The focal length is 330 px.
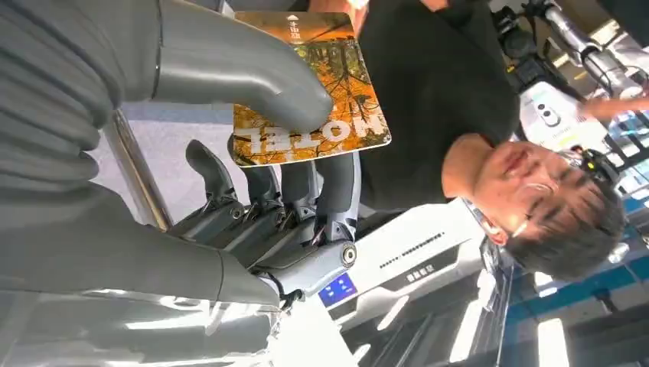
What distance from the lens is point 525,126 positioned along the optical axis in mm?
1644

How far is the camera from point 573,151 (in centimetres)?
159.0

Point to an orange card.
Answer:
(349,86)
